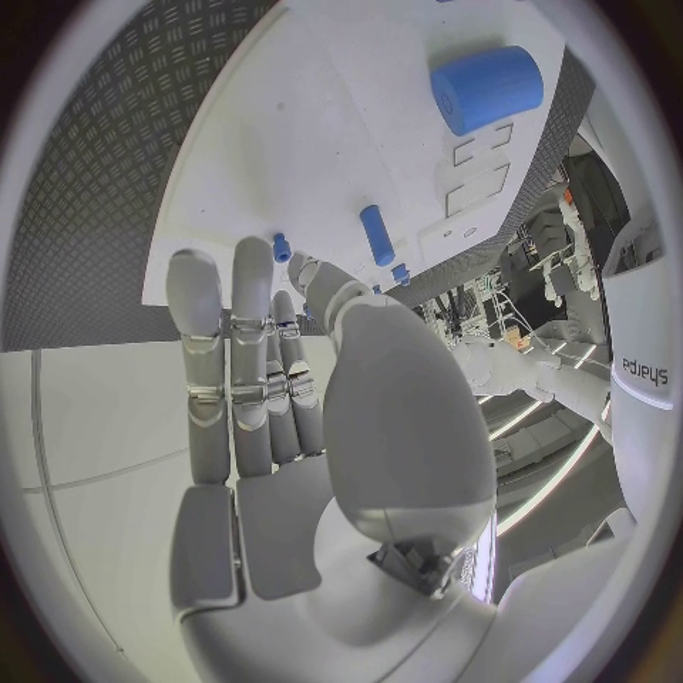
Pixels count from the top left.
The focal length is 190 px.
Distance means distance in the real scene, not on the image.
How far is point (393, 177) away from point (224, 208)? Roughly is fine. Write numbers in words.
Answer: one hundred twenty-two millimetres
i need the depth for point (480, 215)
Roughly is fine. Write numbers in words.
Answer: one hundred ninety-six millimetres
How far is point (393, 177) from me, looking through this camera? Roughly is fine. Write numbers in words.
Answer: one hundred twenty-three millimetres
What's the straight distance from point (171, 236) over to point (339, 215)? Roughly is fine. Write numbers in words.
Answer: one hundred twenty-eight millimetres
